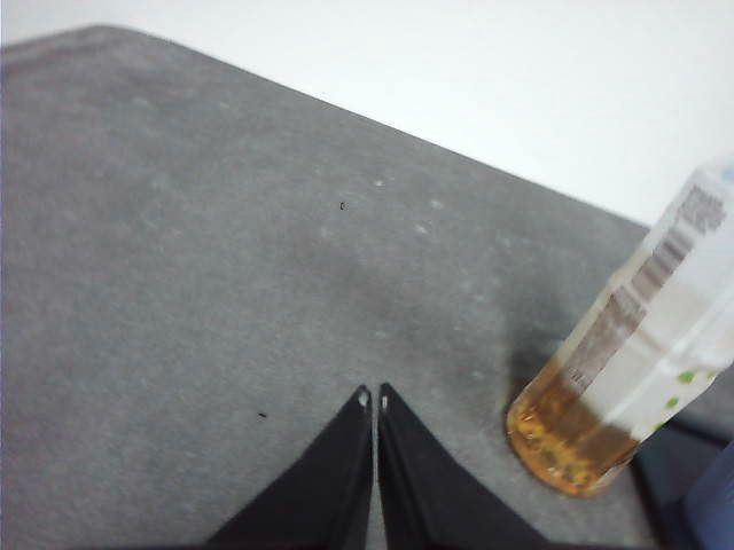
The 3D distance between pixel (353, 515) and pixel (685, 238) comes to 19.3 centimeters.
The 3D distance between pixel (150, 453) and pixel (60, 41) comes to 49.1 centimeters.
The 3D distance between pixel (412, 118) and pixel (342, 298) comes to 40.3 centimeters.
